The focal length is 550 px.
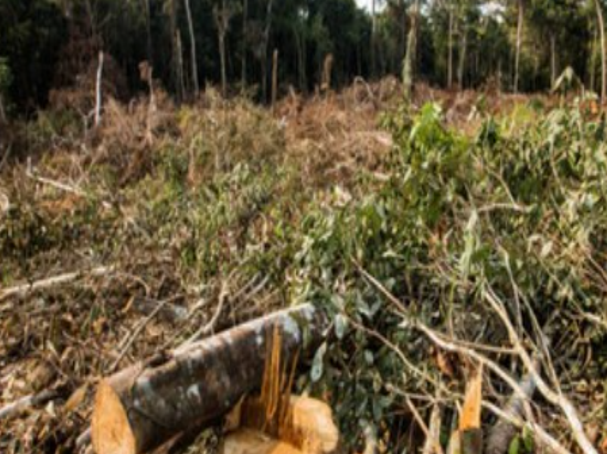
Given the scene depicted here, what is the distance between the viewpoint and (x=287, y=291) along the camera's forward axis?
3.83 m

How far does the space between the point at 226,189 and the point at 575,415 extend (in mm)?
5003

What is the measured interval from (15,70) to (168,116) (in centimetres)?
1146

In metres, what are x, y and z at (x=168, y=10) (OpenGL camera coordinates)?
(-6.22, 10.22, -28.19)

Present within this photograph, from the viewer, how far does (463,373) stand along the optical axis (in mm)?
3101

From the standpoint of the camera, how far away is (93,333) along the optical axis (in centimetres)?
416

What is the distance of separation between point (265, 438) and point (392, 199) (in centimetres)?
191

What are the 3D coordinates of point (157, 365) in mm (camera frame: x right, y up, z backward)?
(-642, -628, -2518)

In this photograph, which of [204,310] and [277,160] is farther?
[277,160]

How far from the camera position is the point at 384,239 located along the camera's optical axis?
3.68 meters

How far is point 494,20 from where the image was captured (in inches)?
1328

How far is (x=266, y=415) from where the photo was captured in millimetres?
2623

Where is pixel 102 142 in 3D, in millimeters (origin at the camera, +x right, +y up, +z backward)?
(-3919, 1630, -11723)

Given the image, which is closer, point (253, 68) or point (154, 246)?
point (154, 246)

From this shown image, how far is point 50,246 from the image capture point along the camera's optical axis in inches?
251

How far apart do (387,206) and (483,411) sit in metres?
1.49

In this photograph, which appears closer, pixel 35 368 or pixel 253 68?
pixel 35 368

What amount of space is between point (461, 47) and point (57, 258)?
2788cm

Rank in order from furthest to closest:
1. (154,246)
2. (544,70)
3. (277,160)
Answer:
(544,70), (277,160), (154,246)

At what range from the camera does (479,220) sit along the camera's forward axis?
3.41 m

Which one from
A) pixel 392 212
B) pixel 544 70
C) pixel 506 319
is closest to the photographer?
pixel 506 319

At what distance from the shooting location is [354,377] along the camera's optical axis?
309 centimetres

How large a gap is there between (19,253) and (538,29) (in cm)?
3102
